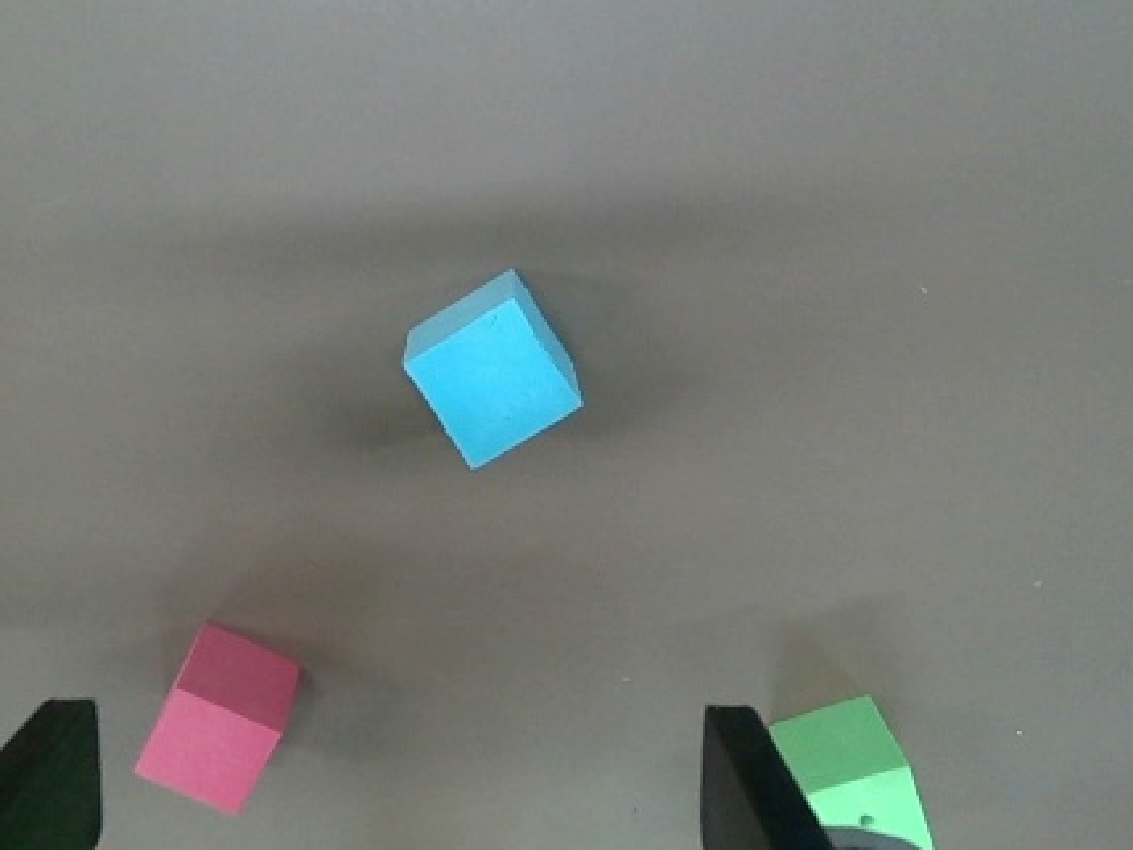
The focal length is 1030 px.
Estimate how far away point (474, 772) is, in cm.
59.1
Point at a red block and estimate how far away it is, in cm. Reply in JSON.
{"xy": [217, 732], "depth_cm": 51.5}
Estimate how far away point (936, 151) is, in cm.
48.5
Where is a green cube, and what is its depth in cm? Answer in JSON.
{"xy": [841, 751], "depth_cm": 54.5}
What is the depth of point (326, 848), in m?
0.608
